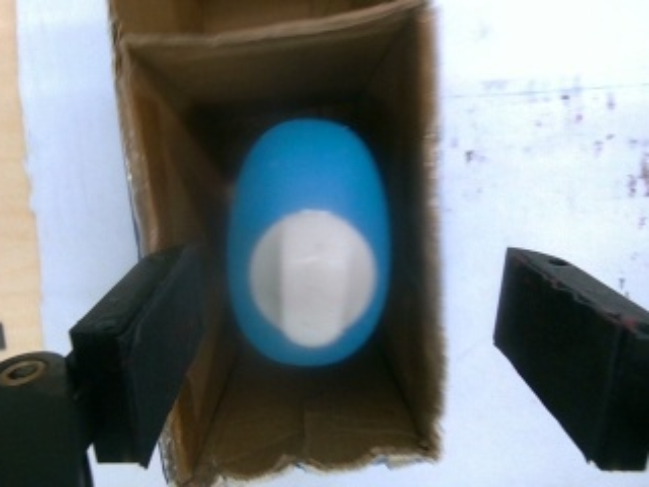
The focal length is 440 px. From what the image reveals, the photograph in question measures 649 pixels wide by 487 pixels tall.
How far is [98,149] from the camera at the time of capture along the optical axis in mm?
302

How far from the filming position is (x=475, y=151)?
31.6 centimetres

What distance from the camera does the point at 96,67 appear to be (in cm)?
29.7

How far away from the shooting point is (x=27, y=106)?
298mm

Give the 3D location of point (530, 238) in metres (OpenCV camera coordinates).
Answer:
(0.148, -0.004, 0.324)

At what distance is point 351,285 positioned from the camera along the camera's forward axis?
0.134m

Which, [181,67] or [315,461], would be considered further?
[181,67]

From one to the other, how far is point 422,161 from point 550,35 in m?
0.234

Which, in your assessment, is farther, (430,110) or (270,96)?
(270,96)

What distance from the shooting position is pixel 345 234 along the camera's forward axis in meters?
0.136

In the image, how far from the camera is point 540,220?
12.73 inches

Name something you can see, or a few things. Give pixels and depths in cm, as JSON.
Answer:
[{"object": "box", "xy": [169, 130], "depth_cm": 17.6}, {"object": "blue bottle", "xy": [311, 191], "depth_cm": 14.7}, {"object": "white cap", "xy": [311, 276], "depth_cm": 13.1}]

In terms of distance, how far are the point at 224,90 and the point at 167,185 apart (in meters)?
0.076

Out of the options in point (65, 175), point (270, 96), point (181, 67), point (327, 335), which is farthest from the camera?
point (65, 175)

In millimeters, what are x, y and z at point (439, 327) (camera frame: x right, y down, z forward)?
(39, 29, 151)

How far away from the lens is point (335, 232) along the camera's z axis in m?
0.135

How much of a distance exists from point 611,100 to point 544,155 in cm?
6.0
